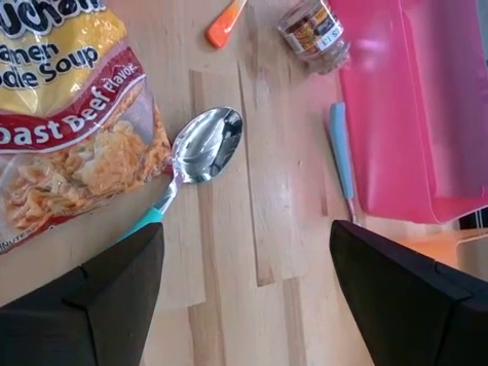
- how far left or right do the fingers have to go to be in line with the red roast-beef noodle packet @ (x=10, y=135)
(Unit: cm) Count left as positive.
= +9.3
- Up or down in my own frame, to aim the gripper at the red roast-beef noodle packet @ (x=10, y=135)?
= up
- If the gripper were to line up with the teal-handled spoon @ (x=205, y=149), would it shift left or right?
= left
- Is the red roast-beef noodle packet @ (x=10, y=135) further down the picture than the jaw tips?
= no
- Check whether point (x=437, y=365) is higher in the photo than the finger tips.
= no
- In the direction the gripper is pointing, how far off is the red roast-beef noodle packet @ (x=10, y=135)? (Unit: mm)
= 31
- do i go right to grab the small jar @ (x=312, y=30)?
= yes
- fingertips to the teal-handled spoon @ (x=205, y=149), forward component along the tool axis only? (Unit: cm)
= 11.0
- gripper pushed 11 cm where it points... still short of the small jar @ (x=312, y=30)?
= yes
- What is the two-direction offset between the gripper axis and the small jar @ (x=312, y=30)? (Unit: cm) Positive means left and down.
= [-5.9, -7.6]
